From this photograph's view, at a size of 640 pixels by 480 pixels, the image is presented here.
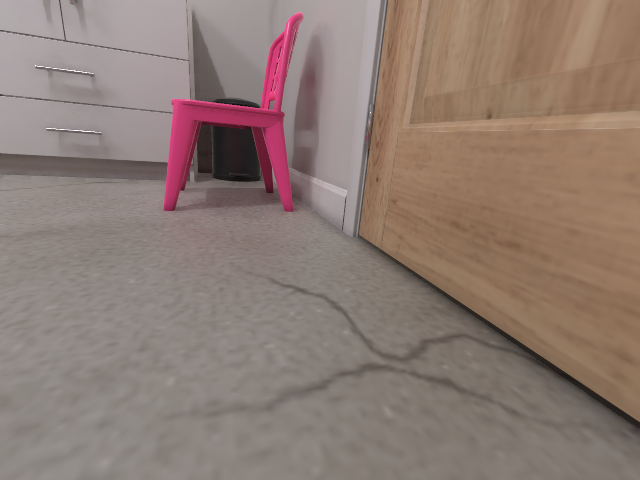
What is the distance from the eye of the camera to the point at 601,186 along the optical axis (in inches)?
10.64

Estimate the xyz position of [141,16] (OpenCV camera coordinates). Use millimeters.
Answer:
(-655, -820, 1108)

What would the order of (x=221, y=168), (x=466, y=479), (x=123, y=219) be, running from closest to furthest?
(x=466, y=479) < (x=123, y=219) < (x=221, y=168)

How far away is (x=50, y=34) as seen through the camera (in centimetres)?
104.5

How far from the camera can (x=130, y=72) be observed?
114.8cm

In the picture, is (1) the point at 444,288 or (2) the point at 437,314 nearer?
(2) the point at 437,314

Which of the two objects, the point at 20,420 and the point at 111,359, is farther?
the point at 111,359

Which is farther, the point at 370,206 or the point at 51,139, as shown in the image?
the point at 51,139

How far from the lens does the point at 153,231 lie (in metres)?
0.647

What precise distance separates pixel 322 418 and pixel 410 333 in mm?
164

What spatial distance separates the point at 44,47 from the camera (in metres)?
1.051

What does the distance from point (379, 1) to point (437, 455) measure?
723 millimetres

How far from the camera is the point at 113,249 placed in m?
0.534

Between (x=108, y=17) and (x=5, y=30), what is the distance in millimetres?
317

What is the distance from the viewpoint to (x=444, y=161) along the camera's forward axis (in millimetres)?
452

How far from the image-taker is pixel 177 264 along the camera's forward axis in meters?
0.495

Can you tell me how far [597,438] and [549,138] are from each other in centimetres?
27.2

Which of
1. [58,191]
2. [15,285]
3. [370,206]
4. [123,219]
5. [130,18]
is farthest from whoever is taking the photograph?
[130,18]

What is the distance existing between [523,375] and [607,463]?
8.8cm

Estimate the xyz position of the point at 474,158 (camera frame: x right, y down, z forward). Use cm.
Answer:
(20.5, -10.8, 40.0)

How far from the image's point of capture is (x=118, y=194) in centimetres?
97.8

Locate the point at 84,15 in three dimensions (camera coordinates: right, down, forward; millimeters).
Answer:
(-825, -786, 1058)

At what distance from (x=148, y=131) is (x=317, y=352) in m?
1.273
